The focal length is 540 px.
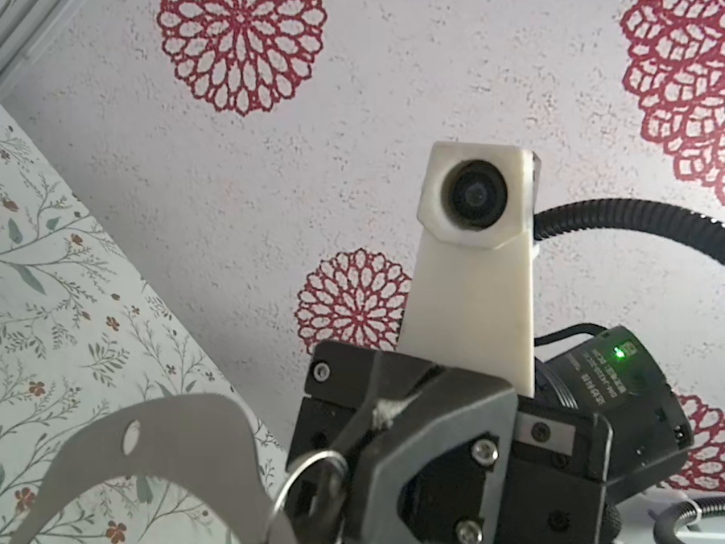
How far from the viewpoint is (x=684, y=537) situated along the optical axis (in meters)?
0.32

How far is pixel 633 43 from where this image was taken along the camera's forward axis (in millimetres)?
609

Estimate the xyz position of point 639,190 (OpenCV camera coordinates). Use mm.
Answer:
(319, -89, 645)

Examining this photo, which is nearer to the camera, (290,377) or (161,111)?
(161,111)

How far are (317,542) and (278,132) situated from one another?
610 millimetres

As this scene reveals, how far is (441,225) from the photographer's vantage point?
0.610ft

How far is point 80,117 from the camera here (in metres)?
0.68

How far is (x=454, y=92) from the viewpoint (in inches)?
25.16

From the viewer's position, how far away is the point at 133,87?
669 mm

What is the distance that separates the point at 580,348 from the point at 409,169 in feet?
1.44

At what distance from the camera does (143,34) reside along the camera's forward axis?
65.3 centimetres

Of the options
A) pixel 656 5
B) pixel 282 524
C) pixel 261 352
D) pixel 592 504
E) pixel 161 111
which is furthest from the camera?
pixel 261 352

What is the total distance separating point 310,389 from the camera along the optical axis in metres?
0.20

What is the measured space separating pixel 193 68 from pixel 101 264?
250 millimetres

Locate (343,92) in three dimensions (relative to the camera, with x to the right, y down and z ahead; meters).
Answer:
(-0.026, -0.202, 0.650)

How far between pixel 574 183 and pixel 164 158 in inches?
20.03

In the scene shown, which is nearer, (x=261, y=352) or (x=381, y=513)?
(x=381, y=513)
